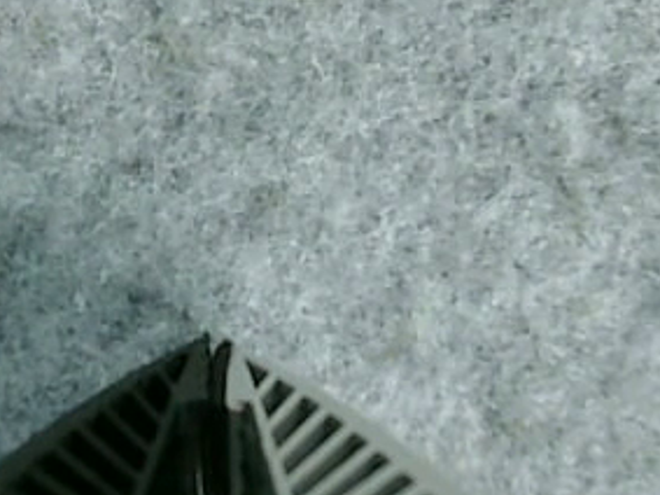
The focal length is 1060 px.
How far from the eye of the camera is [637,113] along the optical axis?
6.34 inches

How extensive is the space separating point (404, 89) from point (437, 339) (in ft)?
0.122

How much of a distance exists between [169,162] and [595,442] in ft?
0.244

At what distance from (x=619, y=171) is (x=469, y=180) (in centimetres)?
2.2

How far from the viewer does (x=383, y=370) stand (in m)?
0.157

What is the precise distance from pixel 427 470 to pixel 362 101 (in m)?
0.069

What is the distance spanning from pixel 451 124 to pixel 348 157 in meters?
0.016

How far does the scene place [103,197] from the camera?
0.503 ft

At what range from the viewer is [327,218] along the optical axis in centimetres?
15.7

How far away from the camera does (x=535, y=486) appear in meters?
0.158

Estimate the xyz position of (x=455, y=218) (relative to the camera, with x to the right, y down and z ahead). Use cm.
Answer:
(1.9, -0.4, 15.8)

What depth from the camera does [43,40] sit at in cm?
15.2

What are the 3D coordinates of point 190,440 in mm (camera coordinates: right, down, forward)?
(-16, 22, 121)

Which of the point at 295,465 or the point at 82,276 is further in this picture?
the point at 82,276

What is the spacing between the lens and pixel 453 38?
0.523ft

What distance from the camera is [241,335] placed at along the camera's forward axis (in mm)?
156

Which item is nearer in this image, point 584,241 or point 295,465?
point 295,465

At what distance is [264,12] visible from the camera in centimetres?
15.6

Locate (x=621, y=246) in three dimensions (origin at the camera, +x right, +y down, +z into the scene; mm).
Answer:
(43, 0, 160)
